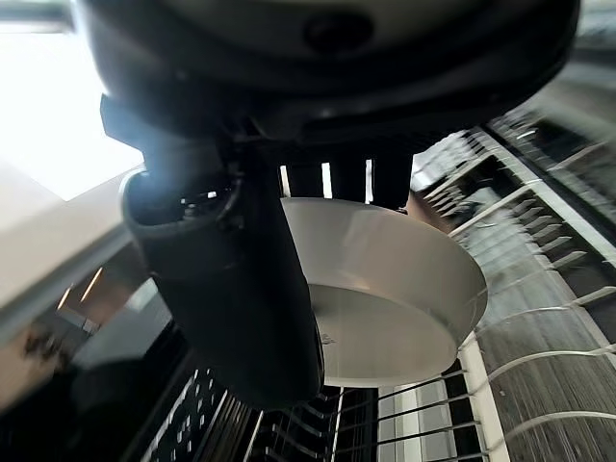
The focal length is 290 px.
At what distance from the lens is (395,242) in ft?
0.34

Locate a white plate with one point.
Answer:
(384, 289)

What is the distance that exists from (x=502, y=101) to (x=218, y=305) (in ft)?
0.22

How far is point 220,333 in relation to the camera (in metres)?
0.07

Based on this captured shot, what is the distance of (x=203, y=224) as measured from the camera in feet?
0.18

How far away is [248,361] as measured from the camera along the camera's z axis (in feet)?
0.24

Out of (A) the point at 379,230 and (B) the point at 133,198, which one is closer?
(B) the point at 133,198

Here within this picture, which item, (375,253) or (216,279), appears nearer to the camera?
(216,279)

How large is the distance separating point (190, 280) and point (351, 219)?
0.06 meters

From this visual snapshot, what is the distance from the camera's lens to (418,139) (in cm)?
7.5

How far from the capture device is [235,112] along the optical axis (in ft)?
0.17

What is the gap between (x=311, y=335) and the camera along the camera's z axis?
0.08 m

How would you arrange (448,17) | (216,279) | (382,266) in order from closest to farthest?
(448,17) → (216,279) → (382,266)

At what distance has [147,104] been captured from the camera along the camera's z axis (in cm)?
5.0

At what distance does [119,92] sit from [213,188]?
0.02 metres

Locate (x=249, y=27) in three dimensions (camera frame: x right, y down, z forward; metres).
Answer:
(-0.008, -0.030, 0.040)

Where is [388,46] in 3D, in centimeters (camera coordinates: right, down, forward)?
(1.2, -2.8, 4.2)

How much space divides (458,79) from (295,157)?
0.146 feet
